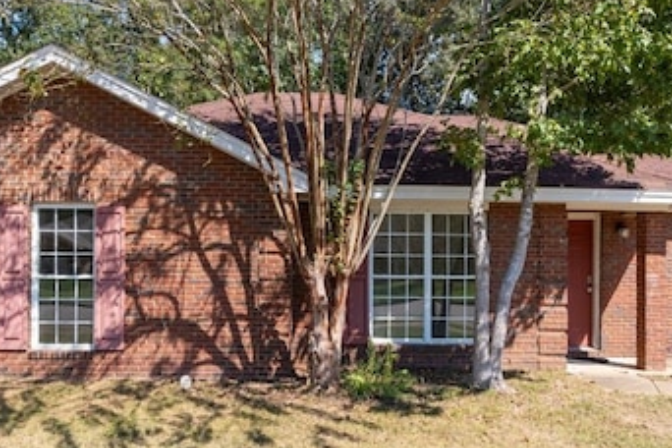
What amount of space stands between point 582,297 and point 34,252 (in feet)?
29.3

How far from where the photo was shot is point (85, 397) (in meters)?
7.70

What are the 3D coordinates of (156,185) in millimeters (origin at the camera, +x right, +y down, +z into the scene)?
(-2460, -502, 8858)

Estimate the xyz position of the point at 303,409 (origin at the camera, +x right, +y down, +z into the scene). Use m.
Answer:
(-0.38, 2.16, 7.27)

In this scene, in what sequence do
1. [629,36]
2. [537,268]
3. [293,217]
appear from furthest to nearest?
1. [537,268]
2. [293,217]
3. [629,36]

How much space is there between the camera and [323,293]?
7.87 metres

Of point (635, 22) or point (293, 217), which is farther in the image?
point (293, 217)

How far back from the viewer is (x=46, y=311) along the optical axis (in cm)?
885

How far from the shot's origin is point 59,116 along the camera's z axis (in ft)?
29.2

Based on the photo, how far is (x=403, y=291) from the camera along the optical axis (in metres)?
9.59

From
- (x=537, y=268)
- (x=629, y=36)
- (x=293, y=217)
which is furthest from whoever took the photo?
(x=537, y=268)

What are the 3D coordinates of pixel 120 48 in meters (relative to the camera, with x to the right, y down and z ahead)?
(-2.74, -2.22, 8.40)

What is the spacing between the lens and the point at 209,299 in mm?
8761

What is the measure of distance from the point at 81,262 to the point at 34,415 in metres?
2.45

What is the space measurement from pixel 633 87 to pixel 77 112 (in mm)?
7010

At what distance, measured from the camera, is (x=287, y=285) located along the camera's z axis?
346 inches

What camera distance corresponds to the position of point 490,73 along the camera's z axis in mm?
7778

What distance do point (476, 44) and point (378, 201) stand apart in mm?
2531

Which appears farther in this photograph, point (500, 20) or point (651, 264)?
point (651, 264)

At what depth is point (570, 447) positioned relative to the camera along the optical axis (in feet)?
20.1

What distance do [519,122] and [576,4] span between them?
1.81m

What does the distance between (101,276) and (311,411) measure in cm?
355

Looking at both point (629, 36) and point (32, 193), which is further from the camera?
point (32, 193)
